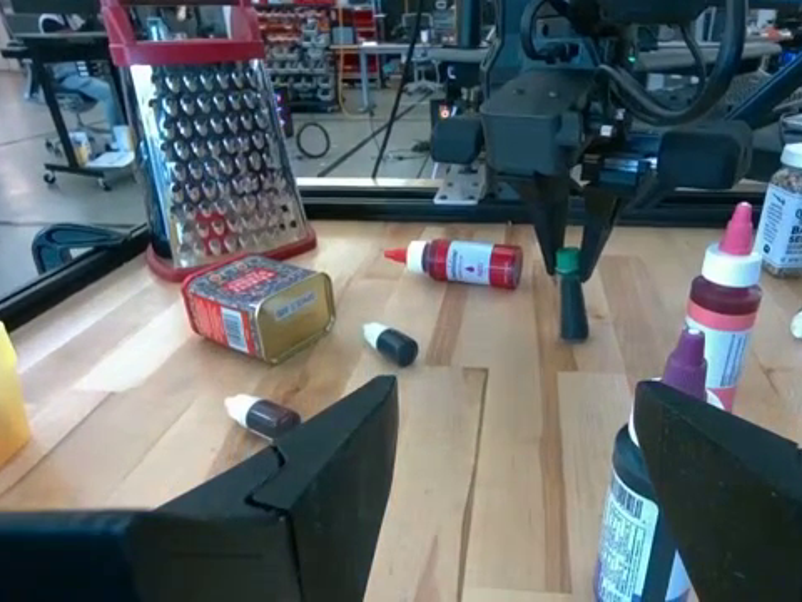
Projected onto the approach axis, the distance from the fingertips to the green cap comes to 0.250 m.
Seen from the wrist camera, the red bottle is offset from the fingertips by 0.016 m left.
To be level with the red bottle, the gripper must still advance 0.337 m.
